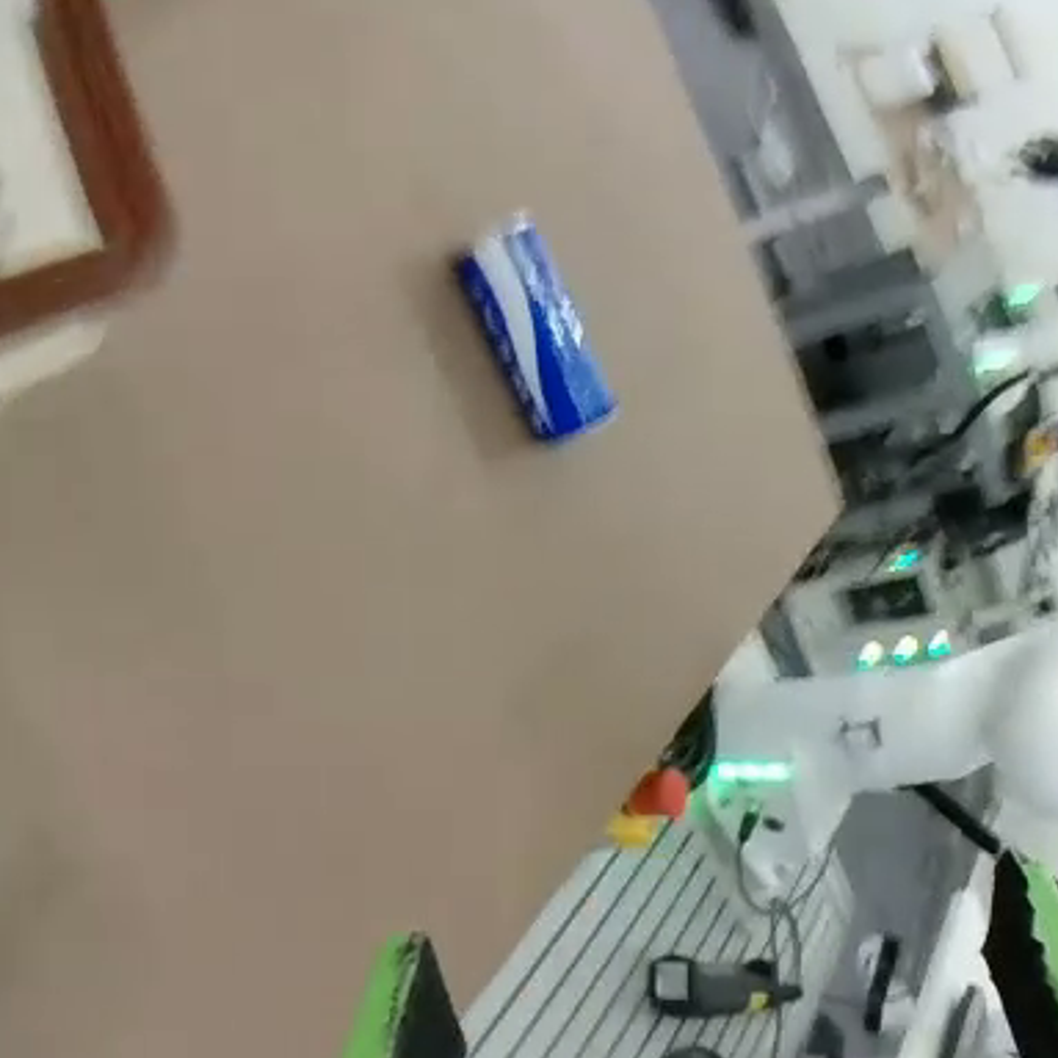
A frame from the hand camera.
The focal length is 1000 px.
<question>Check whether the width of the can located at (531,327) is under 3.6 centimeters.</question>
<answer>No.</answer>
